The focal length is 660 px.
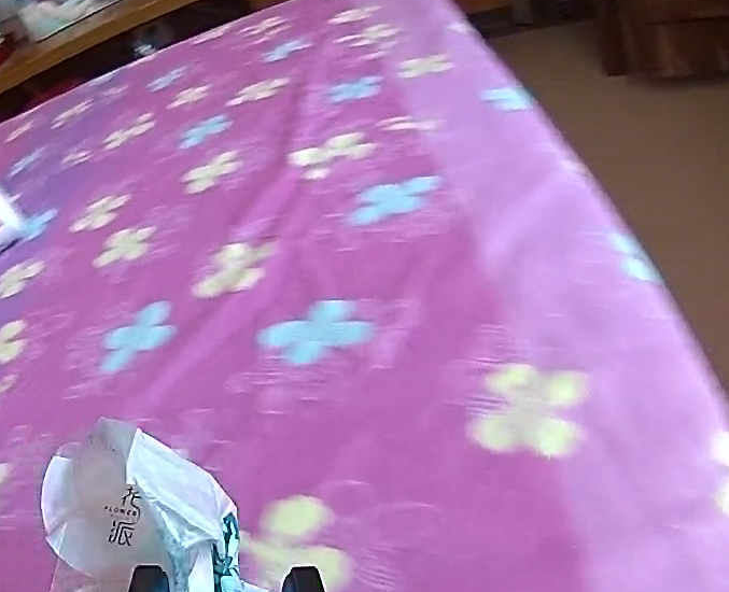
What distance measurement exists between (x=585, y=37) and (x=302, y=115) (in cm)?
133.8

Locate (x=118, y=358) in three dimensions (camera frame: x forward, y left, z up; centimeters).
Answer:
(29.2, 11.3, -2.8)

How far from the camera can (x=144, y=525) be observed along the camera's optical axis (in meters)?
0.110

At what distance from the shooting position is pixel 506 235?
0.284m

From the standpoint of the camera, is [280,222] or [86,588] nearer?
[86,588]

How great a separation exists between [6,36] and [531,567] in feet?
5.562

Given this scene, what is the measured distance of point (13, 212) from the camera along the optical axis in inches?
16.25

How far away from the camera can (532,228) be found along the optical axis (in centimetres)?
28.3

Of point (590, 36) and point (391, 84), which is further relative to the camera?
point (590, 36)

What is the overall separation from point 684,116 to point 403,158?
1.039 metres

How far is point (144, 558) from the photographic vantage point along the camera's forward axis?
109 mm

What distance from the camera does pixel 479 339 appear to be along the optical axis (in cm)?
24.2

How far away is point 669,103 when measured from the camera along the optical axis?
1195 mm

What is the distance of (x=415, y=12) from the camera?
0.547 metres

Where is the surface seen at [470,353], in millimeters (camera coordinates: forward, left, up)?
(238, -38, -20)

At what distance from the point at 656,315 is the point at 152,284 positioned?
240 mm

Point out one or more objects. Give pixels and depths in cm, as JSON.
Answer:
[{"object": "crumpled wrapper", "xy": [141, 518], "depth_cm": 11.1}]

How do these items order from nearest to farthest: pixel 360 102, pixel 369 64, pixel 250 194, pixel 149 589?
pixel 149 589 < pixel 250 194 < pixel 360 102 < pixel 369 64
